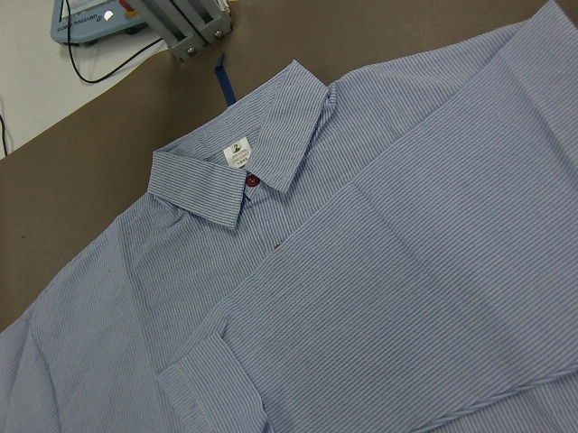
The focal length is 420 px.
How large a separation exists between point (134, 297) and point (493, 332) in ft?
0.975

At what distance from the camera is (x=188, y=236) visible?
0.384 m

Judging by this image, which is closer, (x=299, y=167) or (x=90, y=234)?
(x=299, y=167)

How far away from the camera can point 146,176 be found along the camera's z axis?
421mm

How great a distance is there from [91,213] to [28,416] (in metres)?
0.202

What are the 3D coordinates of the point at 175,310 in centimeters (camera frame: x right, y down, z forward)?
(-10.1, 8.5, 37.0)

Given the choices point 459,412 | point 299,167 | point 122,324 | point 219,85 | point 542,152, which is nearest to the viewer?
point 459,412

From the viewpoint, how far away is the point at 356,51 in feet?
1.222

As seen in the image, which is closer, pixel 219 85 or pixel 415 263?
pixel 415 263

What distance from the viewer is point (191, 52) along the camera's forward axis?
1.402 feet

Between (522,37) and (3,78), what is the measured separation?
2.644 ft

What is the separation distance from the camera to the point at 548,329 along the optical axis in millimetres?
262

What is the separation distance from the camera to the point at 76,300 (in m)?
0.413

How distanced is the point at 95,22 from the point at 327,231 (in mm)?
534

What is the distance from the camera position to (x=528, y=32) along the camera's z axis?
312 mm

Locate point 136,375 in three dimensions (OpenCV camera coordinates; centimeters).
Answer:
(-13.4, 14.1, 36.5)

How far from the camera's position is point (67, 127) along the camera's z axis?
0.480m

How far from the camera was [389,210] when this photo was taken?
32.1cm

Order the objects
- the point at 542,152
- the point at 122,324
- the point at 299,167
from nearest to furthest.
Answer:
1. the point at 542,152
2. the point at 299,167
3. the point at 122,324

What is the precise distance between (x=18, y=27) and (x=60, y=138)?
0.438 m

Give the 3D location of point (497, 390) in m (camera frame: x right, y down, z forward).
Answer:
(0.132, 0.112, 0.265)

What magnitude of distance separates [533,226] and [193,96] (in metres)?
0.325
